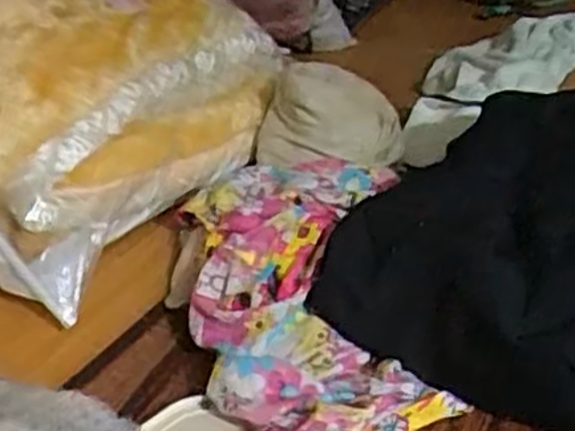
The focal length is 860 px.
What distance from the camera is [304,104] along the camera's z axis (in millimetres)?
910

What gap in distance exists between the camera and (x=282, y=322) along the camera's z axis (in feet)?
2.341

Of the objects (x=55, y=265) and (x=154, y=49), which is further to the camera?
(x=154, y=49)

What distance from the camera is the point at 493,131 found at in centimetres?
85.7

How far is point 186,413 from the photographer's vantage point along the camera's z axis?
0.691 metres

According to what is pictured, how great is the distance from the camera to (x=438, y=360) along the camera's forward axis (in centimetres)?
67.5

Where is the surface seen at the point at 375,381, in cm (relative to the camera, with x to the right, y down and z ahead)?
(6.8, 13.0, 67.1)

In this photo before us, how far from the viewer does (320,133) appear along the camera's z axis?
2.913ft

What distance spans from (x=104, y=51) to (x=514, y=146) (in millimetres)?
403

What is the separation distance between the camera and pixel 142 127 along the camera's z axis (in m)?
0.837

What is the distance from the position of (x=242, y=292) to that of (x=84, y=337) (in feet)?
0.462

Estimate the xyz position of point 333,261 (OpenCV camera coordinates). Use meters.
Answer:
(0.040, 0.040, 0.740)

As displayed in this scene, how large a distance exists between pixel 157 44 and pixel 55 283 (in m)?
0.293

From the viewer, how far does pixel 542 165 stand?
0.802m

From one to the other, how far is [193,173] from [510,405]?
0.390 m

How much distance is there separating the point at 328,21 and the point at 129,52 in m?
0.490

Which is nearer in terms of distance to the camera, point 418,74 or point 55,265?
point 55,265

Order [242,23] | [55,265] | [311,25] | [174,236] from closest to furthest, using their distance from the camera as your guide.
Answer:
[55,265] < [174,236] < [242,23] < [311,25]

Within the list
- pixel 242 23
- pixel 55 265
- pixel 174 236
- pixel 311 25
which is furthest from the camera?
pixel 311 25

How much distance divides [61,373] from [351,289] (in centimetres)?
25.0

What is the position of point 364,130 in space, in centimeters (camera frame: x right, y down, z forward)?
(8.0, -8.8, 89.7)

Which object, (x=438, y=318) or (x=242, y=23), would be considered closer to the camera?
(x=438, y=318)

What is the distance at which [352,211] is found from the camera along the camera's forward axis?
757 mm
